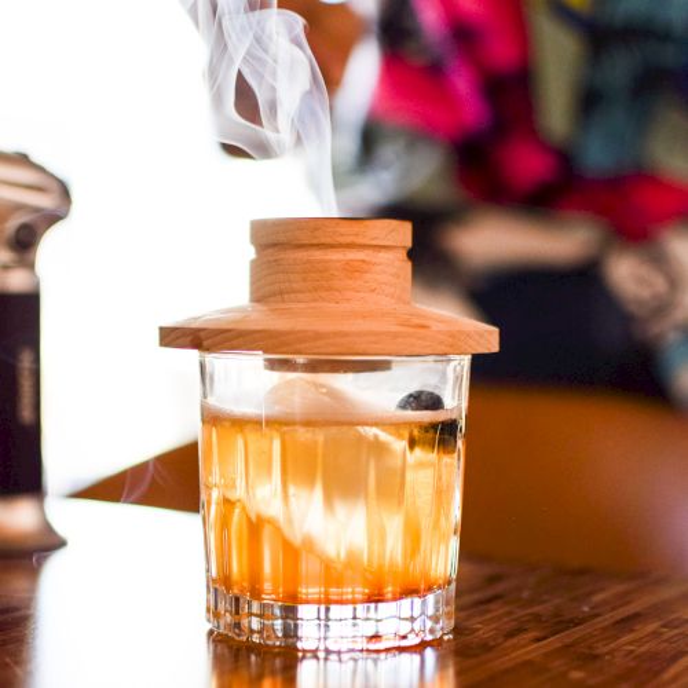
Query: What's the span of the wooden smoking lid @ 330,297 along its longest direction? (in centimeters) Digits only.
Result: 10.2
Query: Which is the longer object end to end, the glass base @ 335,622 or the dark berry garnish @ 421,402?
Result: glass base
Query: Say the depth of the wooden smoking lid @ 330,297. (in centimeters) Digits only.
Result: 54.5
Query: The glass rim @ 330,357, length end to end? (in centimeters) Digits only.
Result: 8.3
